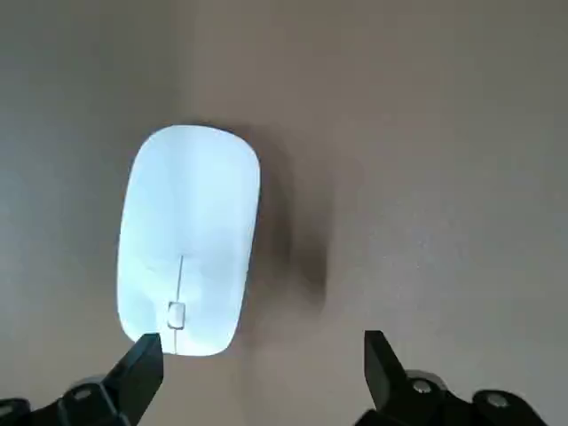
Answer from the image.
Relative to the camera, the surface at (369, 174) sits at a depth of 6.6 inches.
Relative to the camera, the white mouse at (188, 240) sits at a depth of 5.9 inches.
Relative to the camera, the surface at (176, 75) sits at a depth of 6.2 inches.
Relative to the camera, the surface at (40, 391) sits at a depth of 6.9 inches.
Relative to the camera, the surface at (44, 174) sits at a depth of 6.3 inches.
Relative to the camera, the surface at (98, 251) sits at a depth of 6.6 inches.
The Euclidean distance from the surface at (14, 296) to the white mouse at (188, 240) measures 3.8 inches.
